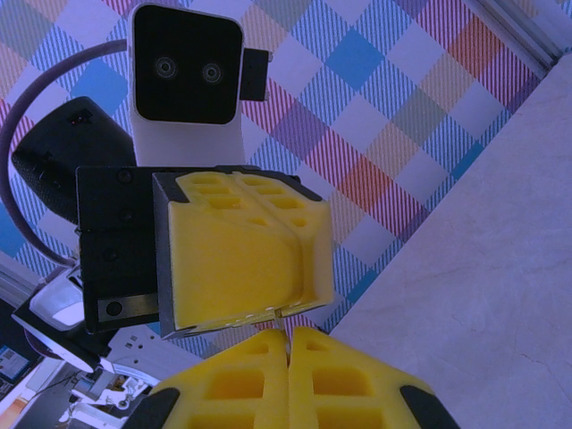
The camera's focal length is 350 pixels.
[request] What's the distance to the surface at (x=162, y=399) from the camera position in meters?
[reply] 0.061 m
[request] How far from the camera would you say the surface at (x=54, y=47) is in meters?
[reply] 0.645 m
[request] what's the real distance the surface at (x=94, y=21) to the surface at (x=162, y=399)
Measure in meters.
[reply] 0.773 m
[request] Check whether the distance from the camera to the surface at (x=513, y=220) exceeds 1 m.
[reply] No
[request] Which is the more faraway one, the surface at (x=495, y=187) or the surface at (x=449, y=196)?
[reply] The surface at (x=449, y=196)
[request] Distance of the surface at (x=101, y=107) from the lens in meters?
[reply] 0.662 m
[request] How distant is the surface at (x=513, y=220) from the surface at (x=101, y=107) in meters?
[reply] 0.719 m
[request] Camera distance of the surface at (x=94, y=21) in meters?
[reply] 0.642 m
